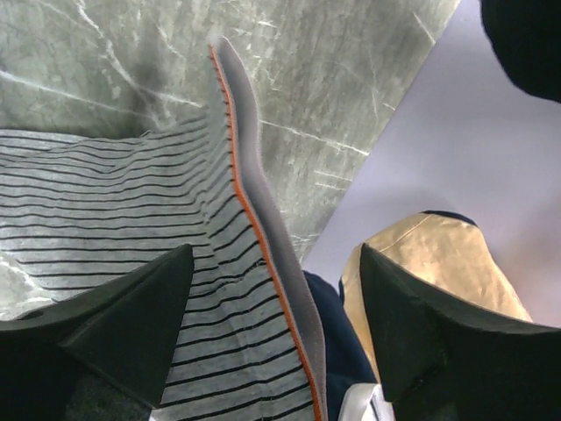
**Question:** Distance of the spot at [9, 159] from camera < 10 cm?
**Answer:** no

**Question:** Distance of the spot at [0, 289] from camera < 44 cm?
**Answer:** yes

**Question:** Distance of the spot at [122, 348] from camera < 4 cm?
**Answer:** no

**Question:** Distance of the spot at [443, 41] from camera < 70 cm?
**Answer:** yes

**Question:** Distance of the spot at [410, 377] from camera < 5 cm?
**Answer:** no

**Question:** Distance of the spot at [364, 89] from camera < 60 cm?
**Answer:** yes

